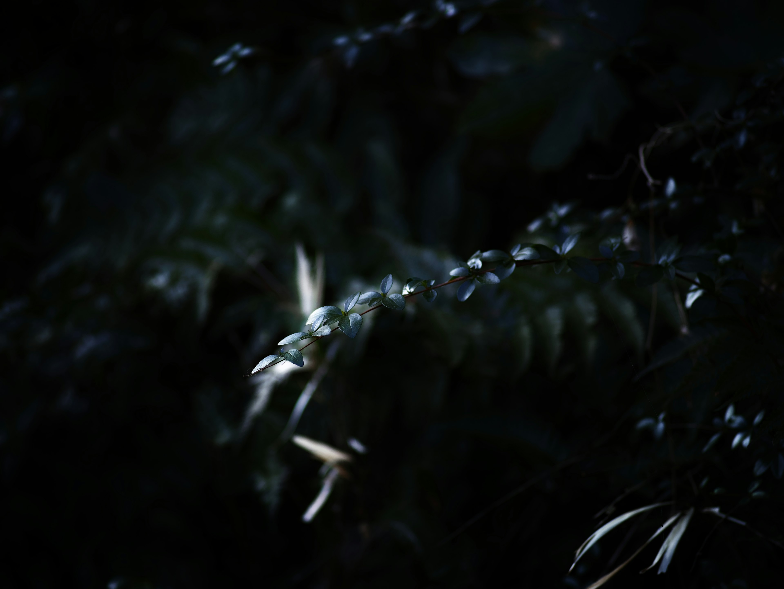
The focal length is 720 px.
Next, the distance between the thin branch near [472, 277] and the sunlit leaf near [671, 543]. 18.0 centimetres
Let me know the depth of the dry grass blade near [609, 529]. 41.2 centimetres
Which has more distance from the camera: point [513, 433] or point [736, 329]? Point [513, 433]
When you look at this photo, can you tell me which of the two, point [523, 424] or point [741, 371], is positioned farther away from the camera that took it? Point [523, 424]
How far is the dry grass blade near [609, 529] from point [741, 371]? 11.8 centimetres
